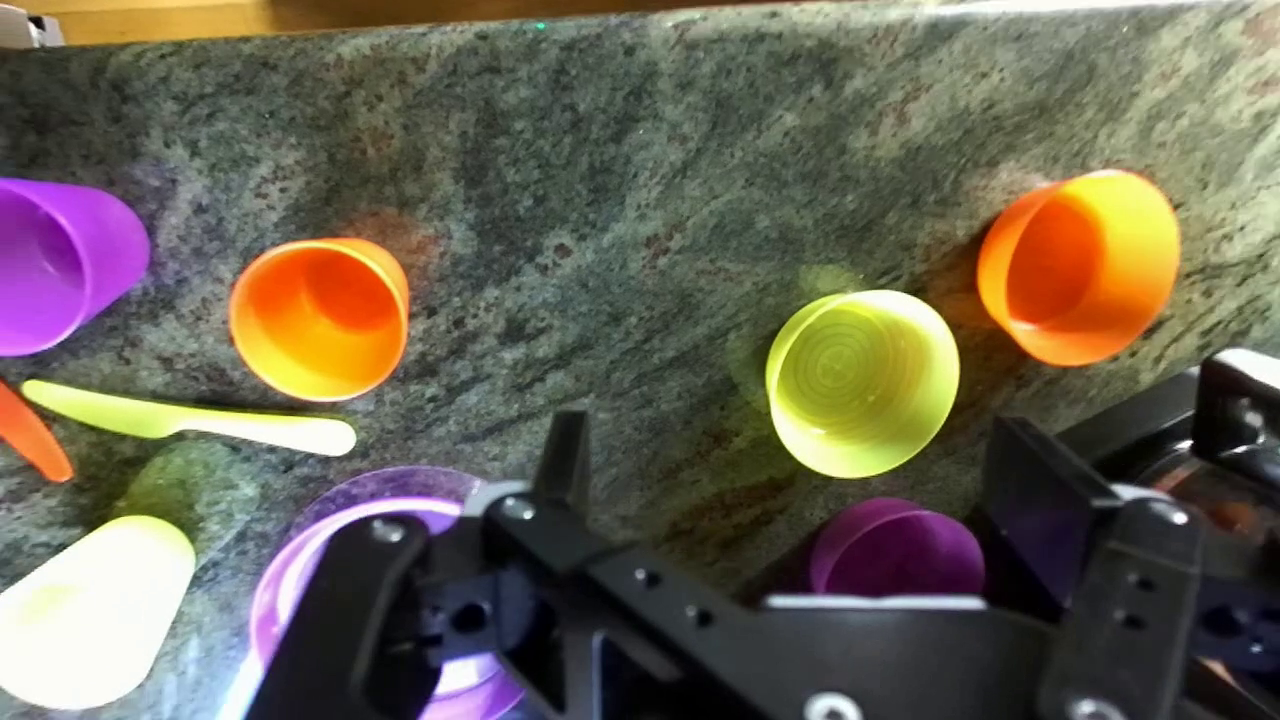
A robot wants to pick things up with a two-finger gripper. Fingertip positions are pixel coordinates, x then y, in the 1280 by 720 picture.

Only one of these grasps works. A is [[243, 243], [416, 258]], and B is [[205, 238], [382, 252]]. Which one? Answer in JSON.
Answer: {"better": "A", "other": "finger_hits_object"}

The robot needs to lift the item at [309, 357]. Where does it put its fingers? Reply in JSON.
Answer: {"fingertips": [[256, 244], [404, 368]]}

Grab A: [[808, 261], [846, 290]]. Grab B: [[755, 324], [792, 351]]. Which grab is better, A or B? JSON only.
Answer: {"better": "B", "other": "blocked"}

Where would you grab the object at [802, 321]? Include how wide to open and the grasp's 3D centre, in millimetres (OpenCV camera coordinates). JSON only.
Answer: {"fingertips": [[768, 307], [803, 338]], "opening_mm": 32, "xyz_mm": [87, -25, 452]}

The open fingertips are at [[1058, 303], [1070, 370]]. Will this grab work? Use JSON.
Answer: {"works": true}

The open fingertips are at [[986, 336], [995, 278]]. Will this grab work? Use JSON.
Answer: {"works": false, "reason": "finger_hits_object"}

